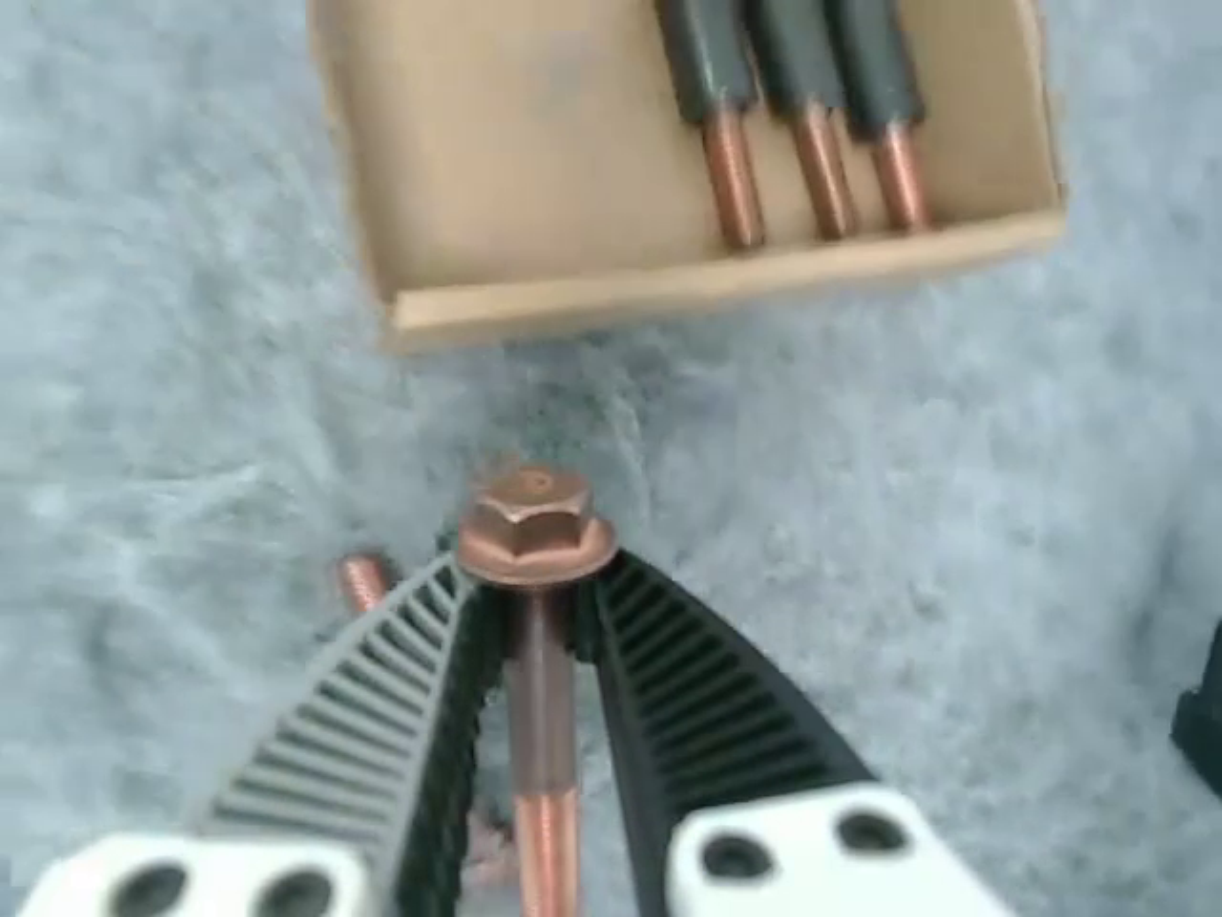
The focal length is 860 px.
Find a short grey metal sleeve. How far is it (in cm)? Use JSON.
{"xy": [701, 29], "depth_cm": 19.4}
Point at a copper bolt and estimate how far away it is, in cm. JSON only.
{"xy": [728, 153], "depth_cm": 19.6}
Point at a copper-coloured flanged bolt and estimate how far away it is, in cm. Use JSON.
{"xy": [531, 535], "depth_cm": 11.0}
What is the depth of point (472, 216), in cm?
18.9
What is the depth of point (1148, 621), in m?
0.210
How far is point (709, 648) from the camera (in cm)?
10.1
